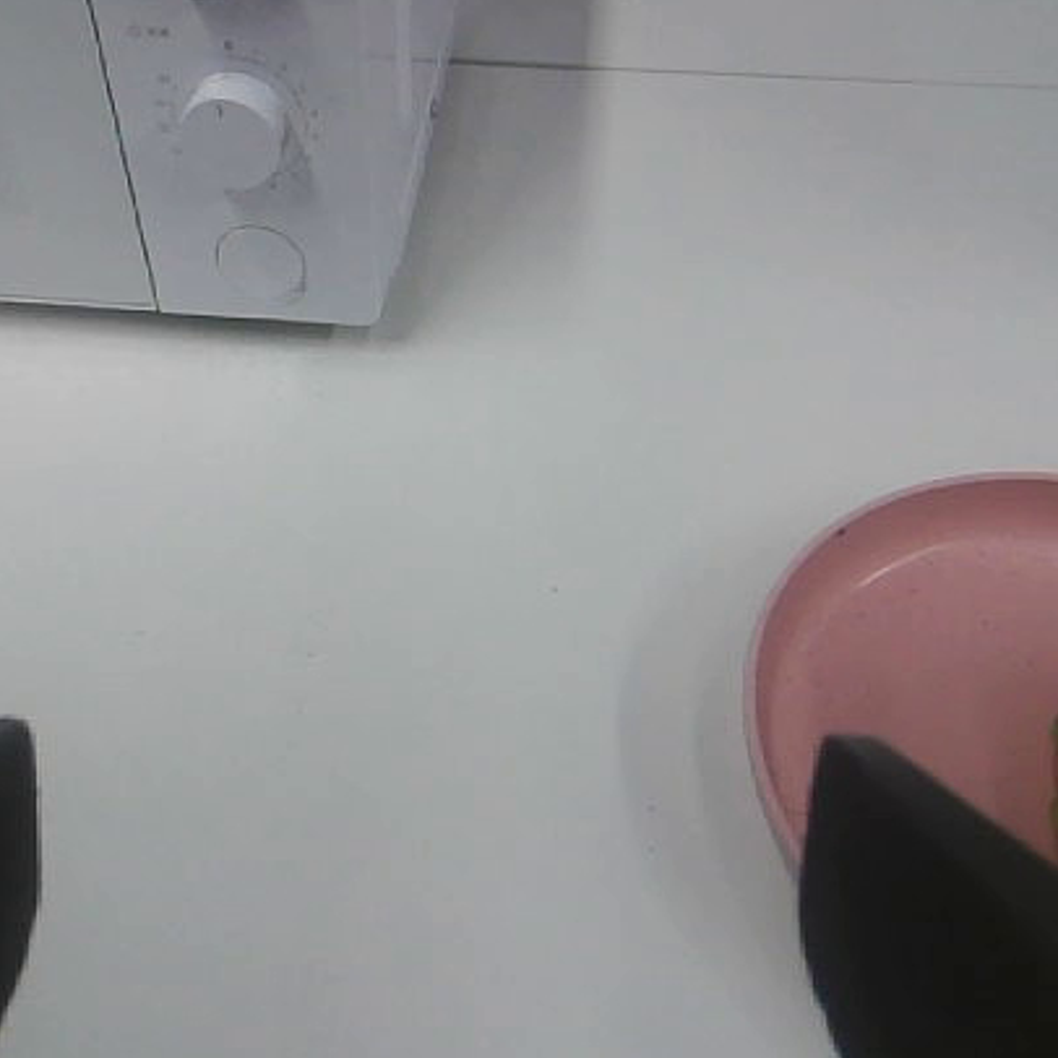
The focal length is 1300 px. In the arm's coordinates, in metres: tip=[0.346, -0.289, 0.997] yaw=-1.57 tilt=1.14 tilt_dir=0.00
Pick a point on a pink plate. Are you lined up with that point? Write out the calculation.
Pink plate: at (902, 642)
Spot straight below the gripper: below the image
Error right in the image: about 0.155 m
Error up in the image: about 0.193 m
Image right, in the arm's axes = (cos(yaw), sin(yaw)) = (cos(-1.57), sin(-1.57)) = (0.001, -1.000)
Image up, in the arm's axes = (-sin(yaw), cos(yaw)) = (1.000, 0.001)
Move = error right * image right + error up * image up = 0.155 * (0.001, -1.000) + 0.193 * (1.000, 0.001) = (0.193, -0.155) m
Goal = tip + move = (0.346, -0.289) + (0.193, -0.155) = (0.539, -0.444) m
Length of the move = sqrt(0.193^2 + (-0.155)^2) = 0.248 m
Lined up (within 0.02 m)? 0.248 >= 0.02, so no
